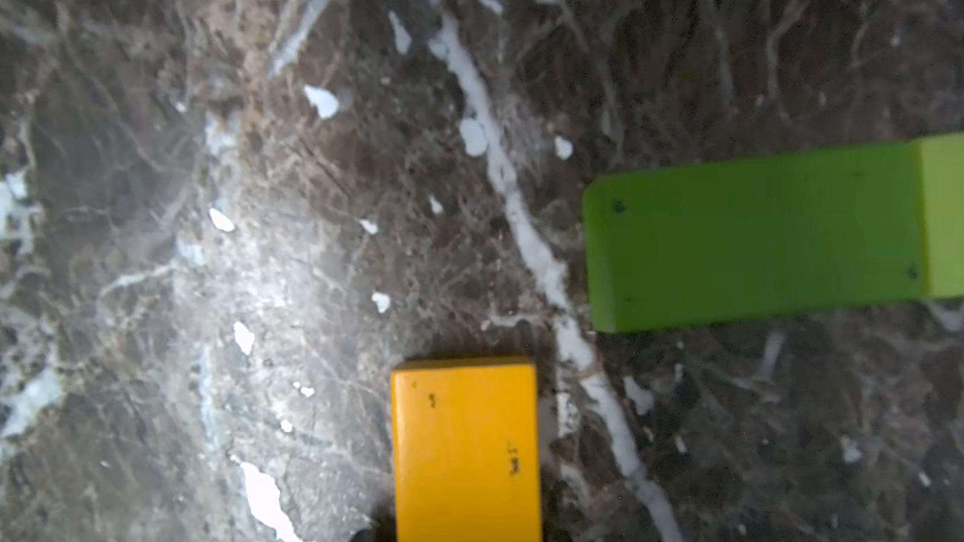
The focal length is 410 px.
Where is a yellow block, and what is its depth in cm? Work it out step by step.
Pixel: (464, 404)
Endpoints: (396, 518), (539, 512)
Size in the image = sqrt((539 - 396)^2 + (518 - 512)^2) = 143 px
Actual size: about 2.9 cm
Distance = focal length * actual size / size in the image = 410 * 2.9 / 143 = 8.3 cm
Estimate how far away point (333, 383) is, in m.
0.10
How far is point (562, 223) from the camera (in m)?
0.09
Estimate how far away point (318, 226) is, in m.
0.10
